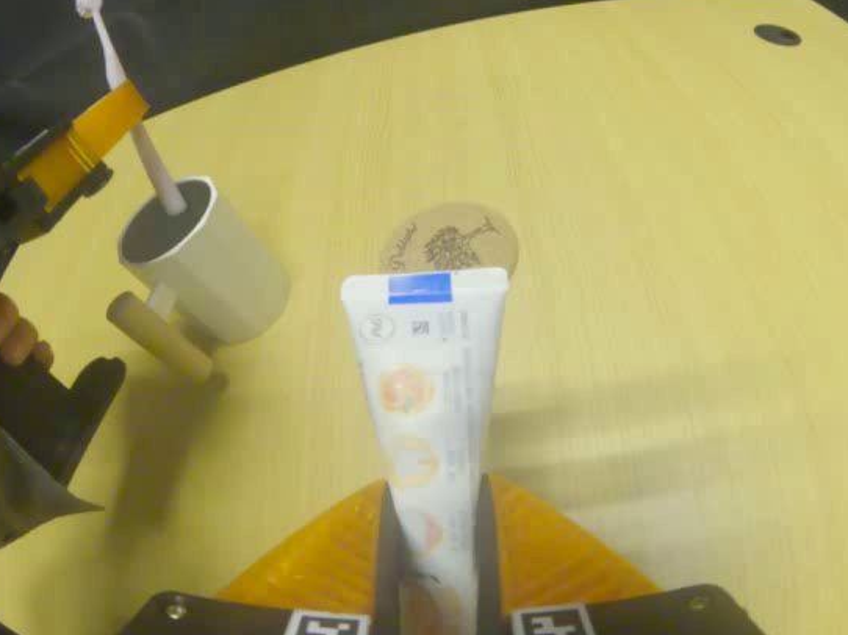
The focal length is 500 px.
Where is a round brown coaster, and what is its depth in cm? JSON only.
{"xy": [449, 238], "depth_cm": 33.5}
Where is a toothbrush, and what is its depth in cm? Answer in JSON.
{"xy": [154, 166], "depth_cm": 25.4}
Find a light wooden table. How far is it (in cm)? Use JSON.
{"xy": [759, 282], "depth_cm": 25.2}
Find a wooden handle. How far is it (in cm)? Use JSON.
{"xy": [161, 337], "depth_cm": 23.7}
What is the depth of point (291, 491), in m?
0.241
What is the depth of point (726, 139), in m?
0.333
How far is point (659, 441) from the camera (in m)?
0.214
